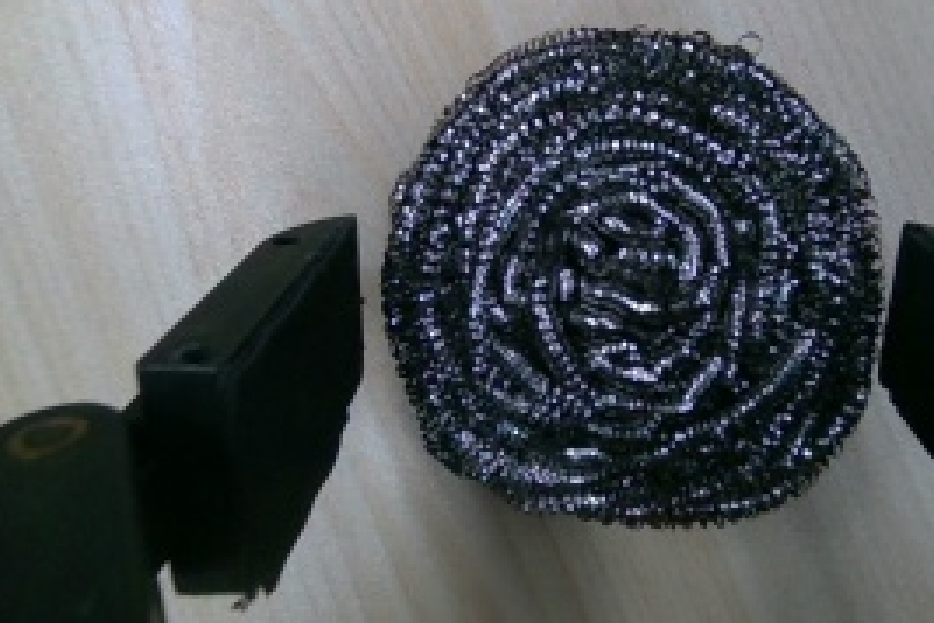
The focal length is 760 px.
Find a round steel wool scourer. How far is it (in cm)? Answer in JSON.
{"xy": [634, 299], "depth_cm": 8.8}
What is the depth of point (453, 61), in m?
0.118
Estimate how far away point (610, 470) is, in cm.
9.0
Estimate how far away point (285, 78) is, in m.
0.117
